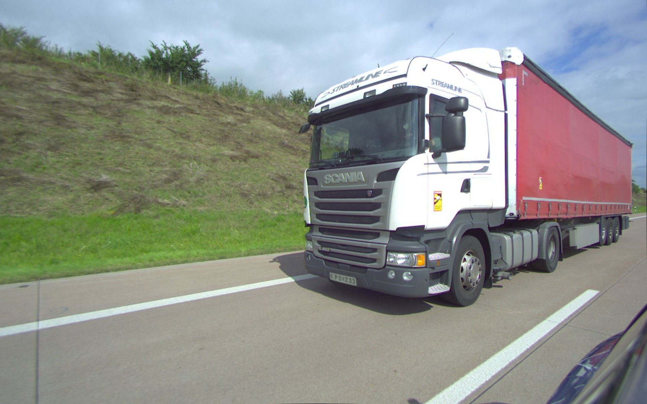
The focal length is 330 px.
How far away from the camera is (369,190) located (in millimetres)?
4995

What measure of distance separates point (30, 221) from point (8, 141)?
460cm

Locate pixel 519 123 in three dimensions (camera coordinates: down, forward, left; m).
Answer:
(-1.28, 5.91, -3.54)

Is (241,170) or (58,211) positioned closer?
(58,211)

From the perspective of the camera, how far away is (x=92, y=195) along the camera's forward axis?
37.9 feet

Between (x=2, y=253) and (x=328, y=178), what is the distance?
861 centimetres

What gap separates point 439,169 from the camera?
4.36m

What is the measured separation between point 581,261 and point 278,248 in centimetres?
780

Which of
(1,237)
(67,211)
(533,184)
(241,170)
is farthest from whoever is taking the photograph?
(241,170)

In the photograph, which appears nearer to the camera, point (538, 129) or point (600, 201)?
point (538, 129)

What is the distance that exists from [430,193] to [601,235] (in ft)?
30.7

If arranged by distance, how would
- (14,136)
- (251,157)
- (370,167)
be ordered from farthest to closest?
(251,157), (14,136), (370,167)

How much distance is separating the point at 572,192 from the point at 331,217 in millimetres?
6196

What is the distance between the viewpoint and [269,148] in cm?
2106

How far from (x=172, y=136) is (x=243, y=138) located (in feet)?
15.0

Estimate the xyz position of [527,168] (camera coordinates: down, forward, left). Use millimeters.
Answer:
(-507, 6024, -3755)

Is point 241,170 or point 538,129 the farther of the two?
point 241,170

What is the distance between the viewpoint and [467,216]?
4824mm

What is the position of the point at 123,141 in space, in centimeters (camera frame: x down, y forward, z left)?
(-246, 1504, 881)

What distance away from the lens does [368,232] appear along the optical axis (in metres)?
5.02

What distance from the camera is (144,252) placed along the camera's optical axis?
8870 mm

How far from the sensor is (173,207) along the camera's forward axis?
1269cm

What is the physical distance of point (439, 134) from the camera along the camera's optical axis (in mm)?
4804
